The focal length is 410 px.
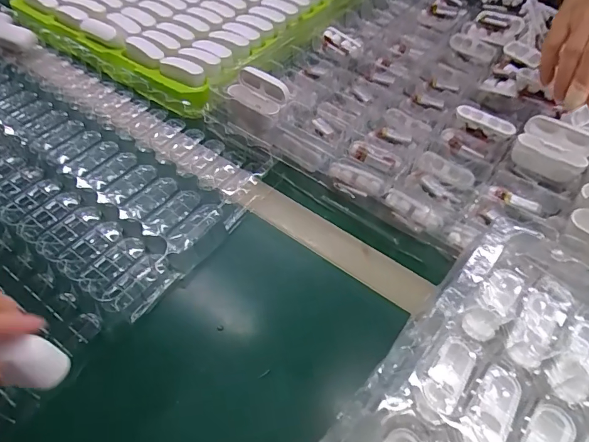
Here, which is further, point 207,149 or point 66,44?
point 66,44

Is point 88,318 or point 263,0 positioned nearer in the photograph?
point 88,318

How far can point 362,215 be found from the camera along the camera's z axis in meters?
0.424

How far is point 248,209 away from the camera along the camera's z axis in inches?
16.50

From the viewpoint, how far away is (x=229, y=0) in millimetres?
642

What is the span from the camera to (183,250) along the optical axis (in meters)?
0.384

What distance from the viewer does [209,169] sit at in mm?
444

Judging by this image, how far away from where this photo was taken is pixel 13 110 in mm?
493

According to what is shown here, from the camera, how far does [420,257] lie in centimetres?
41.5

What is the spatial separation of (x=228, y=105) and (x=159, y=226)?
0.158 m

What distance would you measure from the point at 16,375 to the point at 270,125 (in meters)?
0.325

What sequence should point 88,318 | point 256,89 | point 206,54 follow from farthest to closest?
1. point 206,54
2. point 256,89
3. point 88,318

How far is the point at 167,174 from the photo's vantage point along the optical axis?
0.438 meters

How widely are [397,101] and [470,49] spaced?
158 mm

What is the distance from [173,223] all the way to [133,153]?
11.4 cm

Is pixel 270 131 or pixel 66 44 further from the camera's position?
pixel 66 44

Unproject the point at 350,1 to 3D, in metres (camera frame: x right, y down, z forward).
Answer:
(0.082, -0.328, 0.626)

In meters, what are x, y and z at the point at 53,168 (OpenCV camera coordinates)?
(-0.258, -0.056, 0.429)

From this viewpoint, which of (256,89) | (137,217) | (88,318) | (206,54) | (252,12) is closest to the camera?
(88,318)

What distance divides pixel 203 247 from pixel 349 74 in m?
0.302

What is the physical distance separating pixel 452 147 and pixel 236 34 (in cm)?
33.4

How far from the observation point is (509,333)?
0.292m

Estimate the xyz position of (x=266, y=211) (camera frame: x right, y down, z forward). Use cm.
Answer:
(-3.0, -1.0, 42.5)
